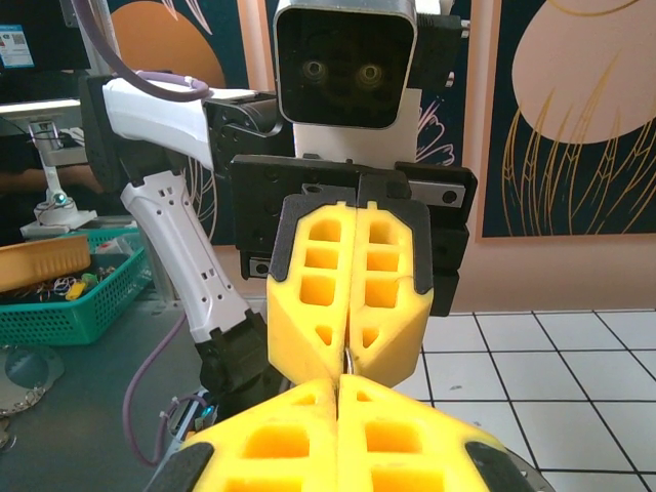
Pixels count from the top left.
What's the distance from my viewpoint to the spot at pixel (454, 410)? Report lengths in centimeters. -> 52.2 cm, roughly.
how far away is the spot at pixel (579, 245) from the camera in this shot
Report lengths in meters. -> I'd say 0.723 m.
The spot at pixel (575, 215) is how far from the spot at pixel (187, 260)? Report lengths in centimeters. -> ~64.8 cm
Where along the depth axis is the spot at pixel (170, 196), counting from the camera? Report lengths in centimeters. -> It's roughly 44.6 cm from the lens.
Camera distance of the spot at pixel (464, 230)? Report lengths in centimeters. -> I'd say 17.5 cm.
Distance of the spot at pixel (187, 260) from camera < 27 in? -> yep
